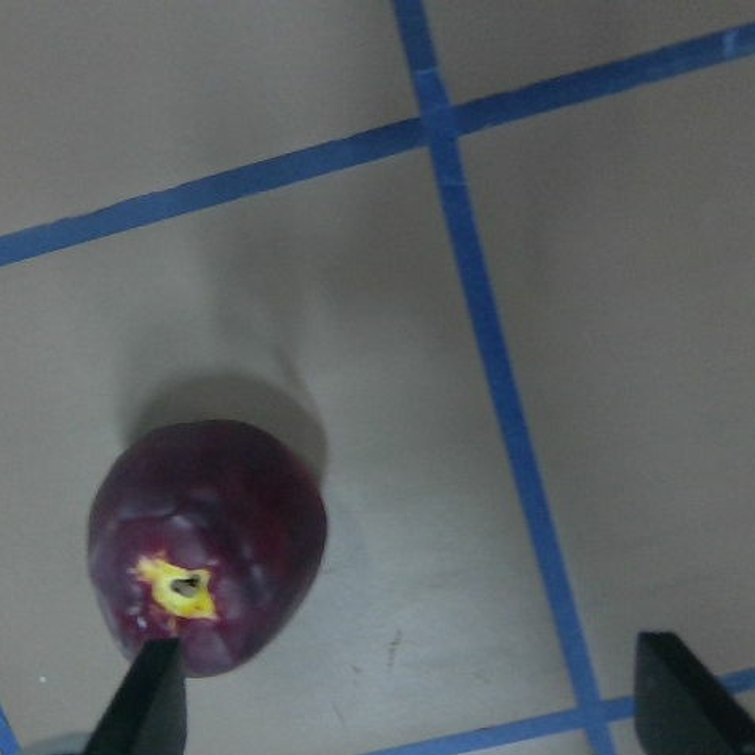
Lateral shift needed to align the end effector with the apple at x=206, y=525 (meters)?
0.052 to the left

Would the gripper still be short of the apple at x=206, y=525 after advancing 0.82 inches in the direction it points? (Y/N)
Y

